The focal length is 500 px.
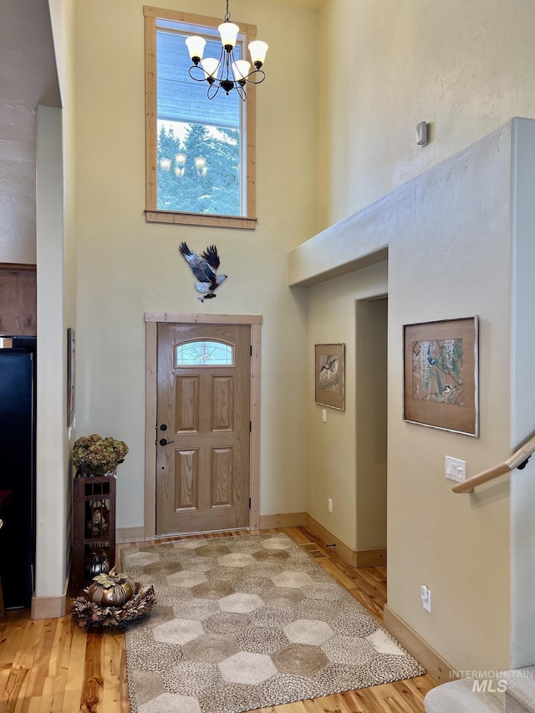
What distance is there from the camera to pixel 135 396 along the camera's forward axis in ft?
15.6

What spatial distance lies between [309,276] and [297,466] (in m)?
1.98

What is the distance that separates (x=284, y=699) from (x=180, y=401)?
286 cm

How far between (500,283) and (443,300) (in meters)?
0.44

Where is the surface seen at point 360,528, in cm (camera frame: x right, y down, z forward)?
(77, 143, 417)

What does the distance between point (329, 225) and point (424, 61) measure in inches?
71.1

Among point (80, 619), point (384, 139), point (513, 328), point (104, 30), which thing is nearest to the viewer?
point (513, 328)

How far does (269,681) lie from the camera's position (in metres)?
2.64

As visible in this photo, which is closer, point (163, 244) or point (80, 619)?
point (80, 619)

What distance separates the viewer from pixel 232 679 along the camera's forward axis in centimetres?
266

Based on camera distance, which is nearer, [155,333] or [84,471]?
[84,471]

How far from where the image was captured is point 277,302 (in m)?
5.19

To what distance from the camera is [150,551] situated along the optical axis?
4477 mm

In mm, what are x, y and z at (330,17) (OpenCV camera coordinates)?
(621, -3332, 4953)

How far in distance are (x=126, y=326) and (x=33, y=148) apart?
1768 mm

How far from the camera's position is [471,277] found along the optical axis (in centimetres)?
246

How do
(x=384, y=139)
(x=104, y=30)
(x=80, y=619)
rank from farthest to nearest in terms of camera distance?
(x=104, y=30), (x=384, y=139), (x=80, y=619)

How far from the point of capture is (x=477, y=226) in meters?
2.42

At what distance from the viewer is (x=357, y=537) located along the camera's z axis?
4152 millimetres

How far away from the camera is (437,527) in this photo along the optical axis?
8.84 ft

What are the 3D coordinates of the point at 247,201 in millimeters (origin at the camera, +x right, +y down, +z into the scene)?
(-200, -1571, 5113)

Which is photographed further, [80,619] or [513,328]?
[80,619]

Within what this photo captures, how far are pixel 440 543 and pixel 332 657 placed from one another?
36.7 inches
